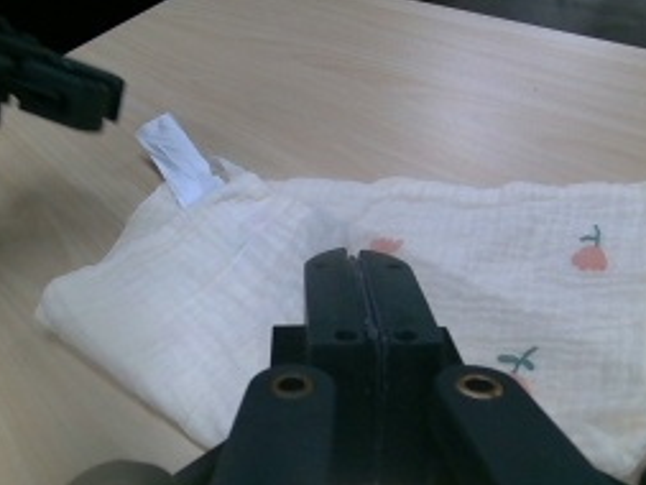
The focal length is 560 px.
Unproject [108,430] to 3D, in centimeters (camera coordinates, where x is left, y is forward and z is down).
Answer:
(9.4, 23.5, 8.2)

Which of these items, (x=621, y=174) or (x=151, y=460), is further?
(x=621, y=174)

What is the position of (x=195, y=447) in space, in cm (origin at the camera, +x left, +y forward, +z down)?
(5.2, 22.2, 8.4)

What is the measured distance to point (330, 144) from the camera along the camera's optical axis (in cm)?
35.1

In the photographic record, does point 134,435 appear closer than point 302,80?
Yes

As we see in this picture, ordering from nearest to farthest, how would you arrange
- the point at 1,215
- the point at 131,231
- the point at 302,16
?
the point at 131,231, the point at 1,215, the point at 302,16

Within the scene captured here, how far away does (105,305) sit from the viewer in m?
0.288

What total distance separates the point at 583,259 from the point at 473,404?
0.691ft

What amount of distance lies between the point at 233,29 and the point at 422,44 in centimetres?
18.4

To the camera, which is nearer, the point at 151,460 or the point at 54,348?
the point at 151,460

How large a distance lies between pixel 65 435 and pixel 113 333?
0.054 m

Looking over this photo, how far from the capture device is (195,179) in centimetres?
34.4

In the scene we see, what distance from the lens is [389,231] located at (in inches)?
11.35

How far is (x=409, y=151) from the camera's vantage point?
33.0 centimetres

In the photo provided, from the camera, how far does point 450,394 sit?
6.9 cm

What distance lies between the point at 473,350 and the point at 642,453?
0.222 ft

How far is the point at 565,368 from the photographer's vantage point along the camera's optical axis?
217 mm

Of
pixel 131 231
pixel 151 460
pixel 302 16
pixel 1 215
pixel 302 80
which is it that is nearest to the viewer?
pixel 151 460

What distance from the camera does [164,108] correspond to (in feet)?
1.401

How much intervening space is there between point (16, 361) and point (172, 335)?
0.084 m

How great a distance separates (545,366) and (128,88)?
0.392 meters

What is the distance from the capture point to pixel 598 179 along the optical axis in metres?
0.285

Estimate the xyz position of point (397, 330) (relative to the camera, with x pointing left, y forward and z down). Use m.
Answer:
(-0.011, 0.085, 0.013)
